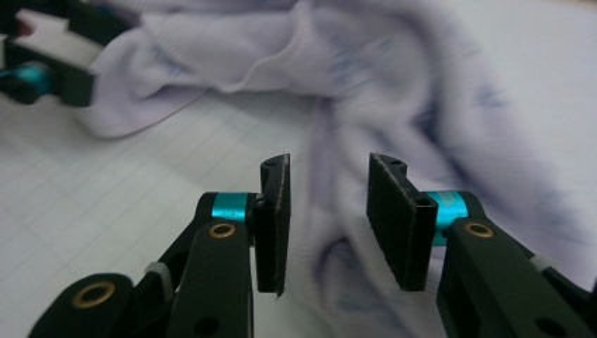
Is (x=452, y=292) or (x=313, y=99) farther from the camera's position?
(x=313, y=99)

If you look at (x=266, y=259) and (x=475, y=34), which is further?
(x=475, y=34)

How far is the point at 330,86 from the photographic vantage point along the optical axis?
190mm

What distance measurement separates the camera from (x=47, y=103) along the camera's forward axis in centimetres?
22.6

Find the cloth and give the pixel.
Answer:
(423, 90)

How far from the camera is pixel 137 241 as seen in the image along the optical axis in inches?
6.21

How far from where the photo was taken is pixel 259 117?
21.1 cm

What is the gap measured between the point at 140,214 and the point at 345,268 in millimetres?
116

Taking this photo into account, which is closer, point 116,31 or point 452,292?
point 452,292

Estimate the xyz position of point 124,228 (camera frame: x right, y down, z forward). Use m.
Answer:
(-0.093, 0.032, 0.162)

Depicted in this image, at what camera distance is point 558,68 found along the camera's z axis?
0.779 ft

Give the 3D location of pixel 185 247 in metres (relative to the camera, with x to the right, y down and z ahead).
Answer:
(-0.026, 0.018, 0.069)

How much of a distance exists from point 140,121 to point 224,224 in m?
0.17

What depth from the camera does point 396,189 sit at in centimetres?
8.3

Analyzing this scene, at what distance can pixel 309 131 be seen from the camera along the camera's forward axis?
0.660ft

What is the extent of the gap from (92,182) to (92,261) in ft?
0.17

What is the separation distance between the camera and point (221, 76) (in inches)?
8.19

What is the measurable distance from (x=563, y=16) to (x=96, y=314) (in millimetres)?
400
